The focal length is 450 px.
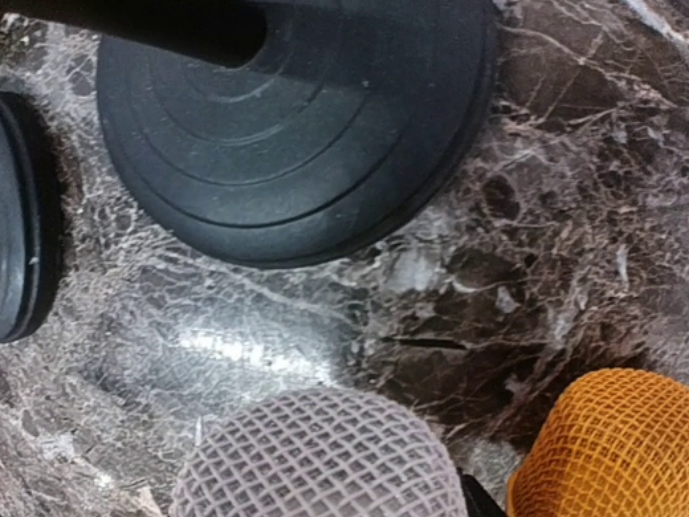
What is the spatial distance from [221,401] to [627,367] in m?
0.12

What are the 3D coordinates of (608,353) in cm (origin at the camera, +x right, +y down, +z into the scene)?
(6.7, 2.3, 9.9)

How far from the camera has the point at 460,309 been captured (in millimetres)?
110

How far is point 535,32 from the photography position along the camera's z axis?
0.09 meters

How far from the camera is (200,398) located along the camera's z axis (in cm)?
14.1

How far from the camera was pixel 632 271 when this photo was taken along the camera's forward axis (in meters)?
0.09

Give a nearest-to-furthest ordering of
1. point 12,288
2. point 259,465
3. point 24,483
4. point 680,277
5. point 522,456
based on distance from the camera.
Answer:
point 259,465 → point 680,277 → point 522,456 → point 12,288 → point 24,483

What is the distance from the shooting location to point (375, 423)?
0.08m

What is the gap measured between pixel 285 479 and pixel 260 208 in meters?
0.06

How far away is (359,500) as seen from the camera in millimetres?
62

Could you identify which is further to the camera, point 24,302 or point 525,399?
point 24,302

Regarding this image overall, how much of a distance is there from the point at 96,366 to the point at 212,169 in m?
0.11

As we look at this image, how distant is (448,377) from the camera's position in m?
0.11

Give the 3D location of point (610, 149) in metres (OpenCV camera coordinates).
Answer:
(0.062, -0.026, 0.092)

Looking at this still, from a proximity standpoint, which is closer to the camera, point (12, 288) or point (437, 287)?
point (437, 287)

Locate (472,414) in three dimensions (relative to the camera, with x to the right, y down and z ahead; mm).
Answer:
(34, 41, 113)

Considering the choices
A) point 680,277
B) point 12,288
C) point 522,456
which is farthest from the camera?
point 12,288

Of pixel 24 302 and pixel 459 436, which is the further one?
pixel 24 302

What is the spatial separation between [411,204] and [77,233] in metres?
0.12

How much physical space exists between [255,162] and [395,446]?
6.6cm

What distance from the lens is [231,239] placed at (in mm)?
106

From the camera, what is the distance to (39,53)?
0.462 ft

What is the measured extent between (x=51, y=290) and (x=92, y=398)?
0.155 ft
